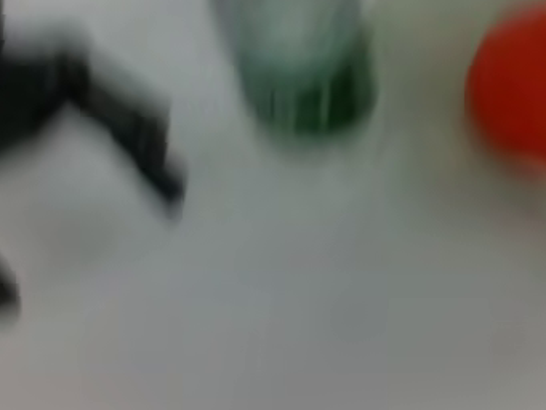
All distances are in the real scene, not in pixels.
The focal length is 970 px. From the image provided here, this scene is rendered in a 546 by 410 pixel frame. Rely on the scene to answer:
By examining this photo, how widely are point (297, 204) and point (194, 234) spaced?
0.049m

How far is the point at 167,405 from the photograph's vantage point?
0.397 metres

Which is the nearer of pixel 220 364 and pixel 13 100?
pixel 13 100

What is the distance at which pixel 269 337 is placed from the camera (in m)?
0.406

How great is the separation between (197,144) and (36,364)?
0.127 m

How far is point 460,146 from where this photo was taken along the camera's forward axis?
44.0 cm

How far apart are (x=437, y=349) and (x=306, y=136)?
0.103 meters

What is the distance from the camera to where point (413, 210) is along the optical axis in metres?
0.428

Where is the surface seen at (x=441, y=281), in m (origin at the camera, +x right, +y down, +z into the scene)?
(0.070, 0.032, 0.406)

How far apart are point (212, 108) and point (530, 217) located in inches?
6.58

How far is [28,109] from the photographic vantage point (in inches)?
13.57

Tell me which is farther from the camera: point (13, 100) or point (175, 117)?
point (175, 117)

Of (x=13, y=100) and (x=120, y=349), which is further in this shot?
(x=120, y=349)

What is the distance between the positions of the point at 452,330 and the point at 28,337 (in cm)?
18.2

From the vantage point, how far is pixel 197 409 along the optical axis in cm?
39.4

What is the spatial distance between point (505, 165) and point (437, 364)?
0.099m

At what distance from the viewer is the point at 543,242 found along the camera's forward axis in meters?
0.408

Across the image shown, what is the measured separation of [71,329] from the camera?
0.427 meters

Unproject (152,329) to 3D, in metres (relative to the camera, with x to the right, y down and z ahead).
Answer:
(-0.051, 0.053, 0.419)

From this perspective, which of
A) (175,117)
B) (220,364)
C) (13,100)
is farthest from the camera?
(175,117)

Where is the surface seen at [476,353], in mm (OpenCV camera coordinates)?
(80, 58, 385)

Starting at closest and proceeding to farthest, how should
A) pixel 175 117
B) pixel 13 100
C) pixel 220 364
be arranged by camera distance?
pixel 13 100
pixel 220 364
pixel 175 117

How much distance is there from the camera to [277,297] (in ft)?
1.363
